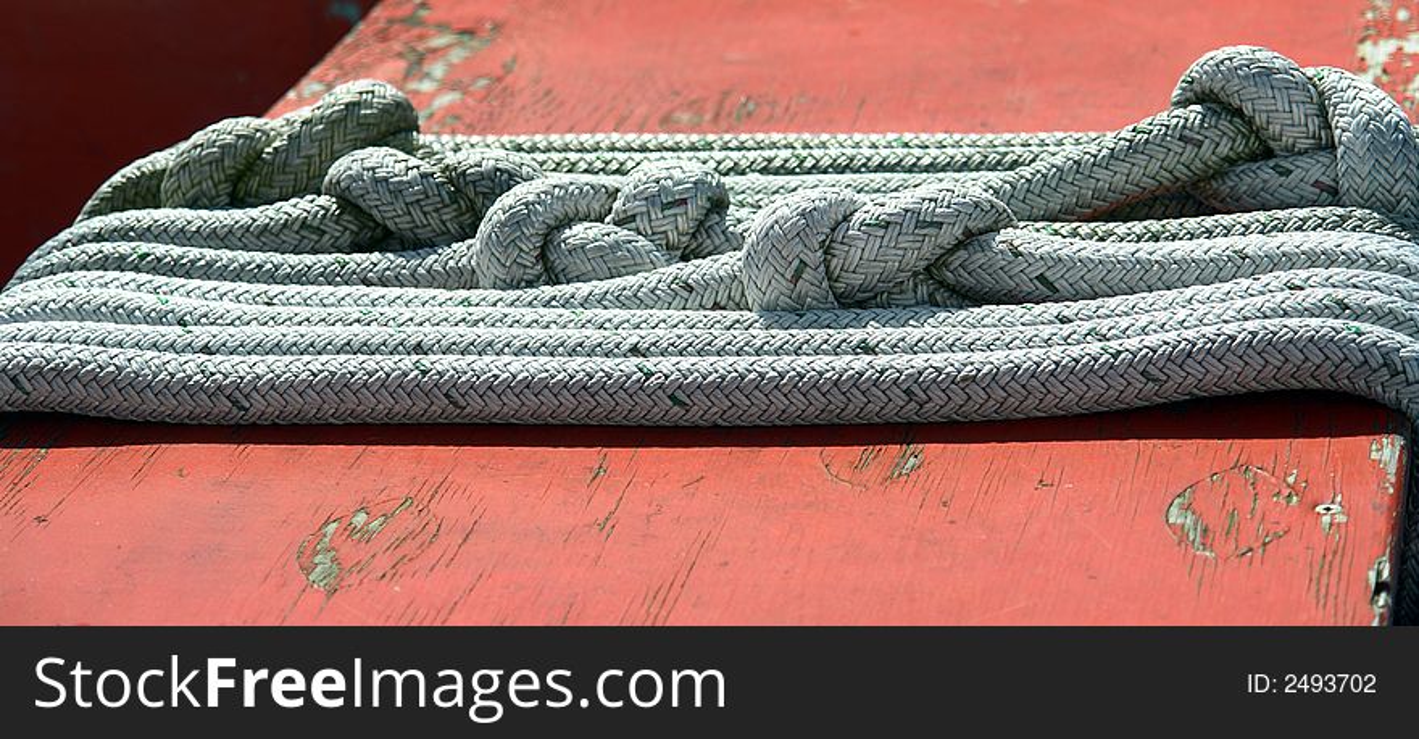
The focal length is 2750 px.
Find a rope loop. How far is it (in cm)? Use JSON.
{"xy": [860, 242], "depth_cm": 81.0}
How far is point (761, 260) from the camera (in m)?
0.812
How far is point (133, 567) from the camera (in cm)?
75.9
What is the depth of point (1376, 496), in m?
0.740
